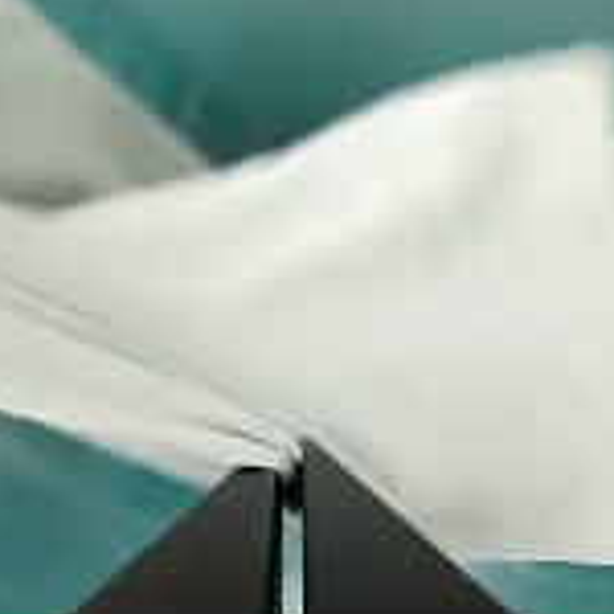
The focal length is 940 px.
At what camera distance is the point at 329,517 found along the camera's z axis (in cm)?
13.4

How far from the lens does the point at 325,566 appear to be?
11.8cm

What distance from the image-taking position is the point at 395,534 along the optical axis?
127 millimetres

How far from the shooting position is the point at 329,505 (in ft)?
0.453

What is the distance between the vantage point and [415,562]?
0.118 metres

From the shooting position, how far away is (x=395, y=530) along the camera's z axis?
0.422 ft

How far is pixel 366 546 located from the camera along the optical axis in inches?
4.85

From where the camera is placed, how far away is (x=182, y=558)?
0.118m

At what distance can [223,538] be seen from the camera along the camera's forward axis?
12.5cm
